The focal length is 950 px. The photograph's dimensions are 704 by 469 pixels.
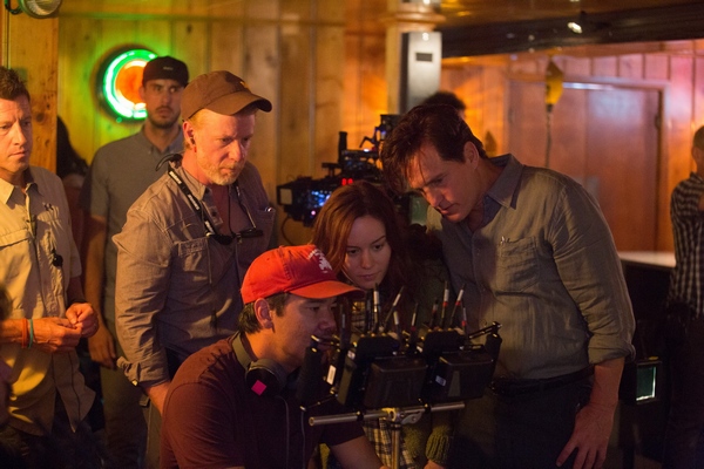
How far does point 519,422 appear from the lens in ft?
8.23

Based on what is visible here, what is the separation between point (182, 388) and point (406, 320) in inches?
30.9

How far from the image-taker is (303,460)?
2.25 meters

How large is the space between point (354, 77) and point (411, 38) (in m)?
0.83

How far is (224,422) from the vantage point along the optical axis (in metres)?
2.08

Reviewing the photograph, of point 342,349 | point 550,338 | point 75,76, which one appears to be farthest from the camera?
point 75,76

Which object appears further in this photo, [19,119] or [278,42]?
[278,42]

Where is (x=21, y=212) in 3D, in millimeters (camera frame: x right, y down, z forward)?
(-1012, -67, 2898)

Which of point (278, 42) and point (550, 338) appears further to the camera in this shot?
point (278, 42)

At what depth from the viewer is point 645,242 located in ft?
25.6

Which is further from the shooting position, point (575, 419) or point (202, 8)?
point (202, 8)

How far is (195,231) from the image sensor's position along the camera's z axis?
274cm

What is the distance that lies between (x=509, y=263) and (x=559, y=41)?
2951 mm

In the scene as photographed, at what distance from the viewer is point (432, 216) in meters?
2.80

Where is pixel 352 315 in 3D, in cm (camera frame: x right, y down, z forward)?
(0, 22, 255)

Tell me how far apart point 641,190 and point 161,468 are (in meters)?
6.32

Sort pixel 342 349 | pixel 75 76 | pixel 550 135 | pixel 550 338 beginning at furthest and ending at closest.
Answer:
pixel 550 135, pixel 75 76, pixel 550 338, pixel 342 349

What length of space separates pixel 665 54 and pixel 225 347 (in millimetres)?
6153

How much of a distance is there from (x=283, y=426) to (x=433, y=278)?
2.38 feet

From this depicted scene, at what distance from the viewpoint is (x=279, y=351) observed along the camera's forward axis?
2205mm

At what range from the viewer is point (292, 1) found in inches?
217

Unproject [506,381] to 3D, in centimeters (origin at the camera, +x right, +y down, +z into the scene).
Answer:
(41, 39, 249)

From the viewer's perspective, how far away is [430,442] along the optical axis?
103 inches
